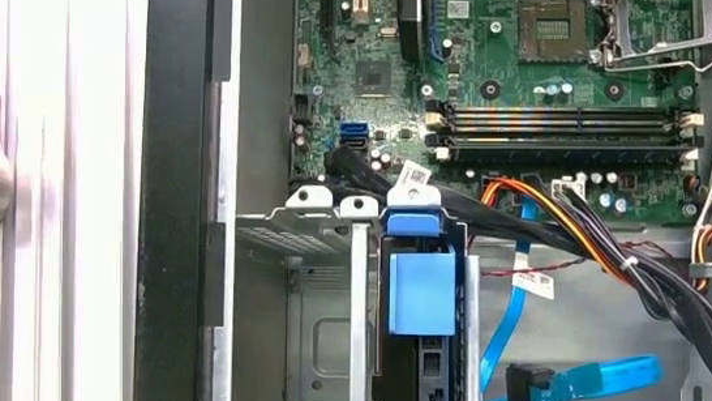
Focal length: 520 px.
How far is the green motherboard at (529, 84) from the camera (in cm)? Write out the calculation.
True span ≈ 24.4 cm
Edges: (295, 80), (696, 87)
Span in pixels = √((696 - 295)² + (87 - 80)²) = 401 px
Distance = focal length · true span / span in pixels = 520 · 24.4 / 401 = 31.6 cm
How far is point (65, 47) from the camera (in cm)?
34.1
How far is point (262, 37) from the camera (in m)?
0.242
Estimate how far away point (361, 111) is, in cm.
31.4
